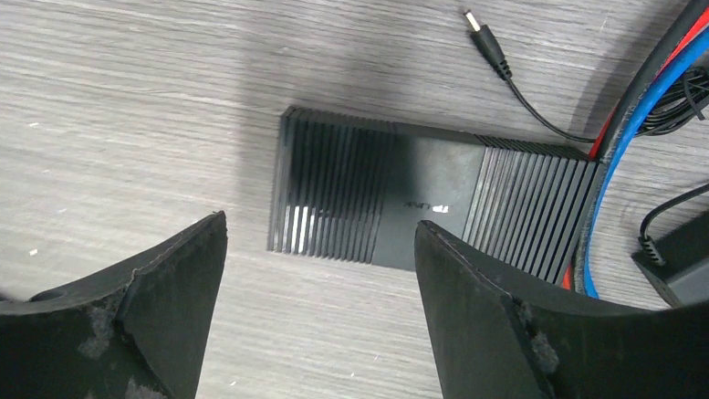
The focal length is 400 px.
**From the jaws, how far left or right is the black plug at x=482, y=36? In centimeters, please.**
7.3 centimeters to the right

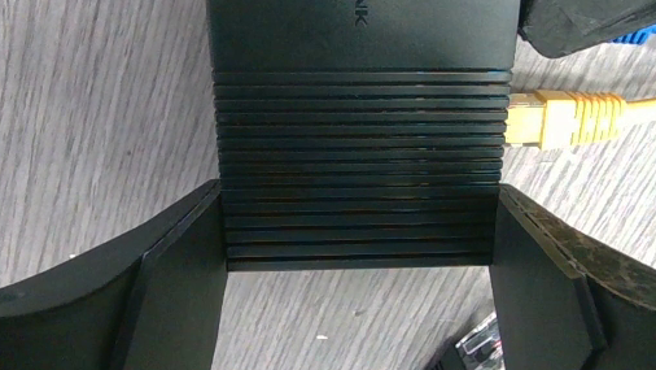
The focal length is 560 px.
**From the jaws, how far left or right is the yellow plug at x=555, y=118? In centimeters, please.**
4.9 centimeters to the right

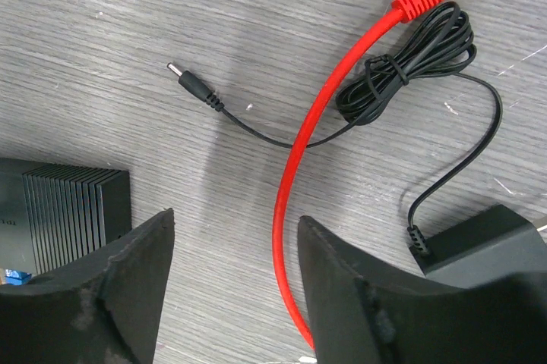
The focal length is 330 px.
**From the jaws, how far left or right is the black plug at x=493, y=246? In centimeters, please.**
11.5 centimeters to the right

